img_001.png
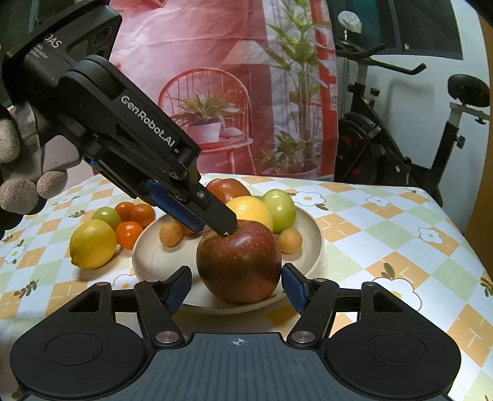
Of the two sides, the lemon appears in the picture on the left.
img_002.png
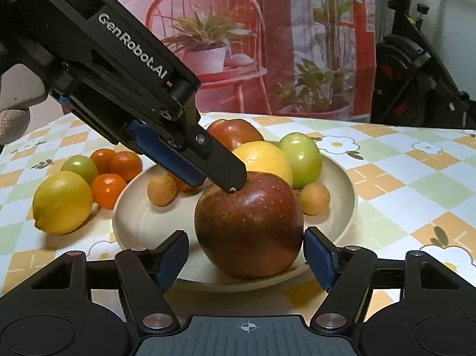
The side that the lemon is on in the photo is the left.
